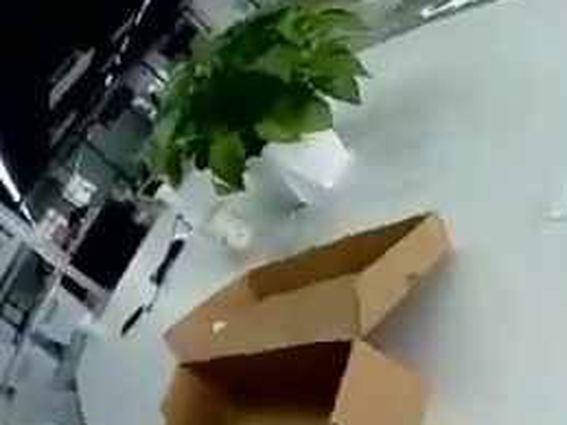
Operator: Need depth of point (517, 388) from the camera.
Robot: The depth is 0.269 m.
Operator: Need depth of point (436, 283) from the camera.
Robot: The depth is 0.402 m.
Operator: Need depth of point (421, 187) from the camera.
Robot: The depth is 0.534 m.
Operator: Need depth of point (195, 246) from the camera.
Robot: The depth is 1.098 m.
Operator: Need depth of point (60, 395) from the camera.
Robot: The depth is 1.256 m.
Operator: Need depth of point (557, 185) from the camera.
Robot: The depth is 0.367 m.
